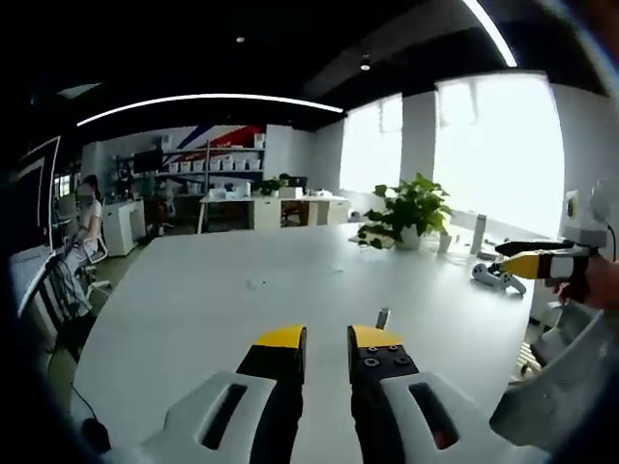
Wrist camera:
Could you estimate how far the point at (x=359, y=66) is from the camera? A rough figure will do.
2.38 meters, roughly.

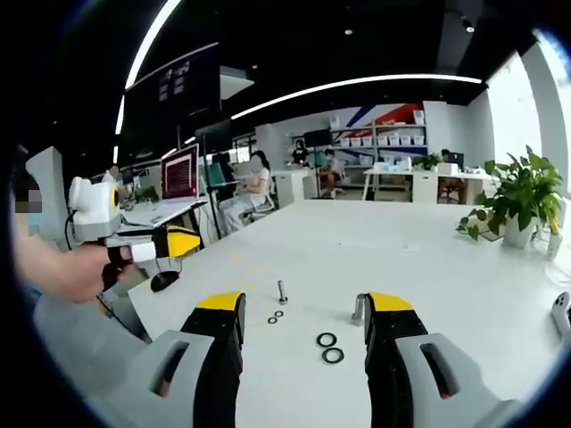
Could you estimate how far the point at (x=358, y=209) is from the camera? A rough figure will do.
0.98 meters, roughly.

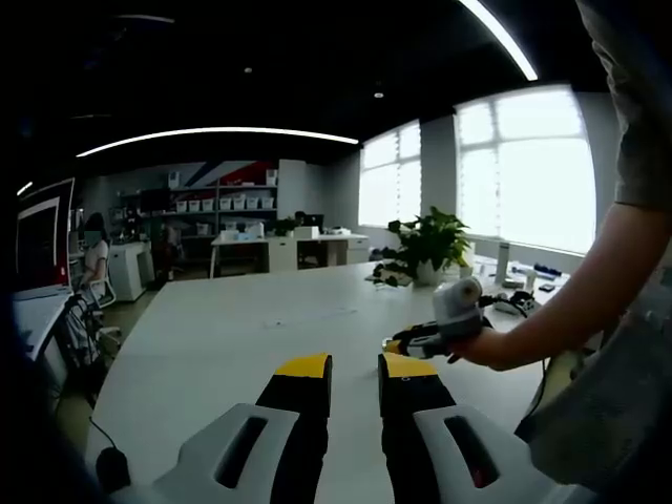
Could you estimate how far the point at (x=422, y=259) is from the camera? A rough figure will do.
0.94 meters, roughly.

